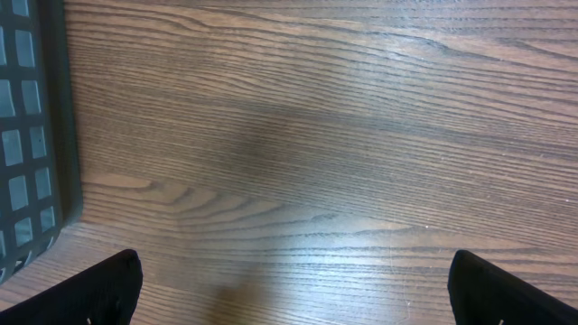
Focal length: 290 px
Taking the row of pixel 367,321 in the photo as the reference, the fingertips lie above it.
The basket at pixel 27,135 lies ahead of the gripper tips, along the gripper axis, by 15.2 centimeters.
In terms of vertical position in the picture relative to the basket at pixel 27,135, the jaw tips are further down.
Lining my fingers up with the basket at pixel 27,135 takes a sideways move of 21.5 centimeters to the left.
